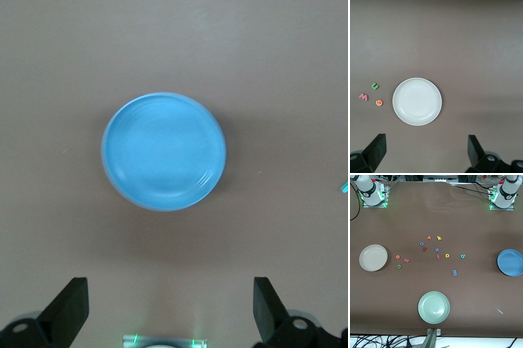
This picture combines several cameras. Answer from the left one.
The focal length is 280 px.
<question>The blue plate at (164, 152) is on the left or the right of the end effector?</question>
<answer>left</answer>
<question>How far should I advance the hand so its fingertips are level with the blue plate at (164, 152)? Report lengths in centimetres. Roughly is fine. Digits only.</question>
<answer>31</answer>
